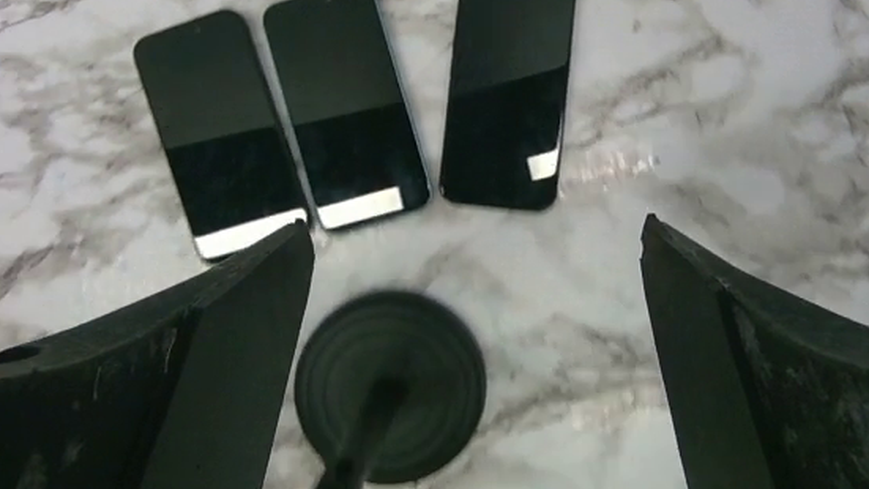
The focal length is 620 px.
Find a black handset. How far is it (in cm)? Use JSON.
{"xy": [201, 70], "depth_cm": 37.3}
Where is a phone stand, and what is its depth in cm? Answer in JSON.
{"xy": [390, 369], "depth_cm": 36.2}
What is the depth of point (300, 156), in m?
0.38
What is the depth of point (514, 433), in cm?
36.9
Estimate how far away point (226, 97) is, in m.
0.37
